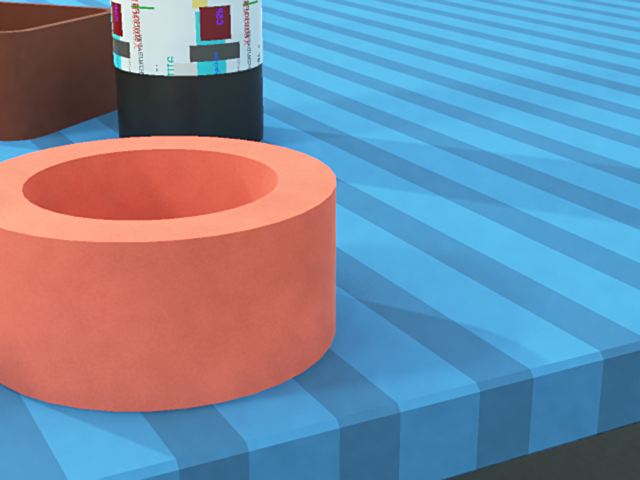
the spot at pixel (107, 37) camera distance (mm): 624
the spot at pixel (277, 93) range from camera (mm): 687
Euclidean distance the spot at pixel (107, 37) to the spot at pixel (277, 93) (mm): 116
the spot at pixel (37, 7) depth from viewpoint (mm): 659
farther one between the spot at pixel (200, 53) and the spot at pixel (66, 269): spot at pixel (200, 53)
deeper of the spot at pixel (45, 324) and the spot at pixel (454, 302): spot at pixel (454, 302)
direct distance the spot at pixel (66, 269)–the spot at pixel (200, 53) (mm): 267
